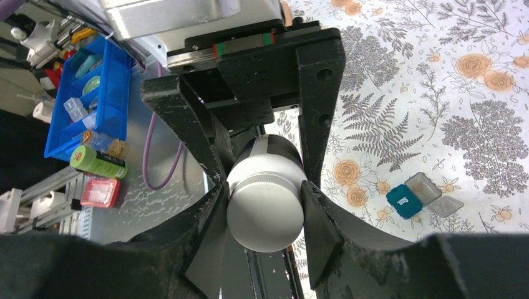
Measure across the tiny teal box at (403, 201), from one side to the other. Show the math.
Real span ~ 2.9 cm
Edges: (395, 209), (412, 194)
Span in pixels = sqrt((412 - 395)**2 + (209 - 194)**2) = 23 px
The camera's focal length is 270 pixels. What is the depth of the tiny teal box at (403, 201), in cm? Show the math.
Depth = focal length * real span / span in pixels = 270 * 2.9 / 23 = 34.0 cm
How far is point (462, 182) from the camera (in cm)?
34.3
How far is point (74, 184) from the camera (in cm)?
73.7
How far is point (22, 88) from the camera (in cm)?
202.3
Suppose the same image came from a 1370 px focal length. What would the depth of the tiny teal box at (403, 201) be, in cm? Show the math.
Depth = focal length * real span / span in pixels = 1370 * 2.9 / 23 = 172.7 cm
